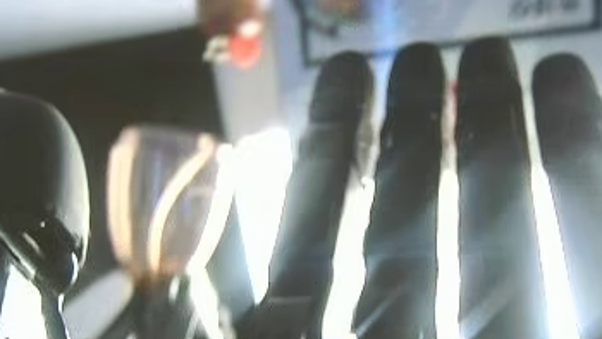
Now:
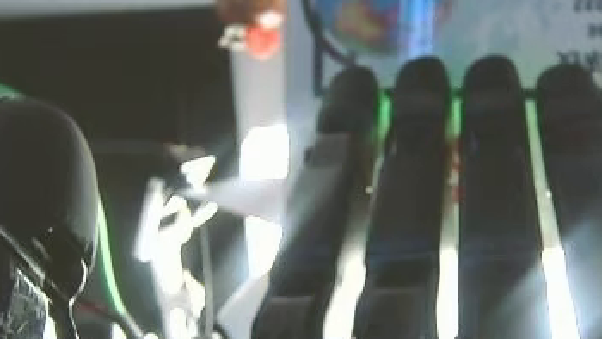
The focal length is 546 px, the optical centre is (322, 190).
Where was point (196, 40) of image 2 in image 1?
[179, 61]
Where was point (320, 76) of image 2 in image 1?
[308, 52]
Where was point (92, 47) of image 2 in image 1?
[78, 79]
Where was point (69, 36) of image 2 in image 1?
[56, 71]
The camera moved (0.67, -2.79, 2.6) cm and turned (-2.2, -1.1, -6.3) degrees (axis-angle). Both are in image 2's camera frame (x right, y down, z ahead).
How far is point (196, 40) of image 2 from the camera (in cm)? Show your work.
Same point in image 1: (179, 61)
Lens distortion: small
Corrected for the turn = (179, 61) rotated by (2.2, 1.1, 6.3) degrees = (205, 25)
Disparity in y = 25 - 40 = -15 px
Pixels from centre = 25 - 190 = -165 px
Depth = (focal length · move down - pixels from centre · move ahead) / disparity = (546 · (-2.79) - (-165) · 2.6) / (-15) = (-1523.34 - (-429)) / (-15) = -1094.34 / (-15) = 73.0 cm
